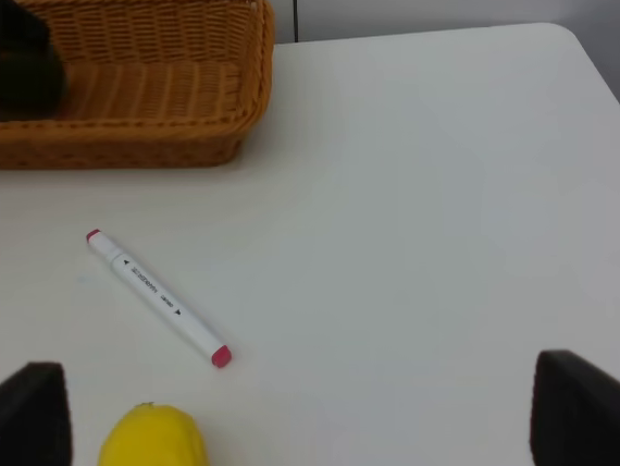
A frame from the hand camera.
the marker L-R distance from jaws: left by 85 millimeters
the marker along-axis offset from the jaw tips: 286 millimeters
